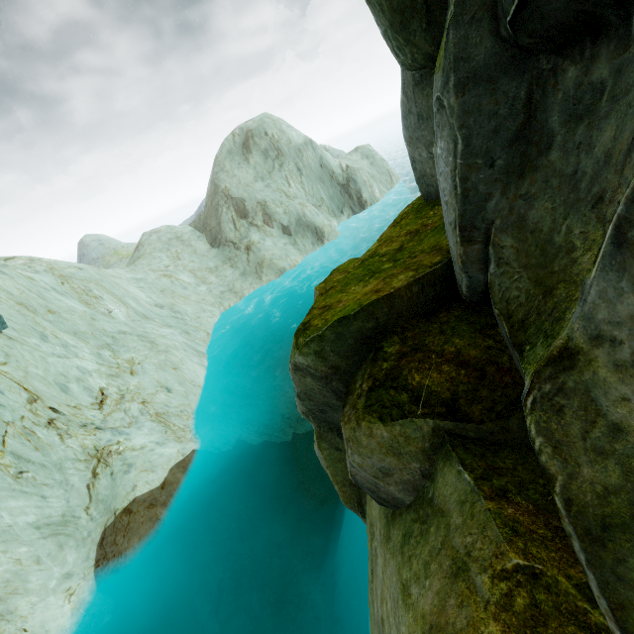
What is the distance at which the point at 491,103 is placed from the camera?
326cm

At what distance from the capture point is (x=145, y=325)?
19.6 m

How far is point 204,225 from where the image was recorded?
3278 centimetres

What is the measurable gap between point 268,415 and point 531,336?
17414 mm

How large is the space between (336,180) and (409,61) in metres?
34.1

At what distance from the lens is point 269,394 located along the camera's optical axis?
21.1 m

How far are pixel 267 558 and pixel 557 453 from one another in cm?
1347

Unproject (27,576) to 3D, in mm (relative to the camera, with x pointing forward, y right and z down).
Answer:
(9969, -9112, 8146)

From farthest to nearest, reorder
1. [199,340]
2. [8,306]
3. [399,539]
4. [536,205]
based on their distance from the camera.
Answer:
[199,340] → [8,306] → [399,539] → [536,205]

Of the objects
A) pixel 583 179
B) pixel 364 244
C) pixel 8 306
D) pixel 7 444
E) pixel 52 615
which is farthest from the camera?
pixel 364 244

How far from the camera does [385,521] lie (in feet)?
16.8

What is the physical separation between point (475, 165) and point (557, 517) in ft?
11.7

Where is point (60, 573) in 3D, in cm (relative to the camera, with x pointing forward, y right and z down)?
(1038, -838, 838)

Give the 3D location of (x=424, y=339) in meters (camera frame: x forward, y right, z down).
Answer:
(4.77, 1.62, 0.34)

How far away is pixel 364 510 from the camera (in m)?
7.84

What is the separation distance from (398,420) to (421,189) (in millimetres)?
6220

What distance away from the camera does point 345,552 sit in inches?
383

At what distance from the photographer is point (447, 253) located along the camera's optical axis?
5.25 meters

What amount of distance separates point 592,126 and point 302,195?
34267 millimetres

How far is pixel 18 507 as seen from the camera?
422 inches

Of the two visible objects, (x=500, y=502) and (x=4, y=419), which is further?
(x=4, y=419)

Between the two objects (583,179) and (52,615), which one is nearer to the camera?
(583,179)
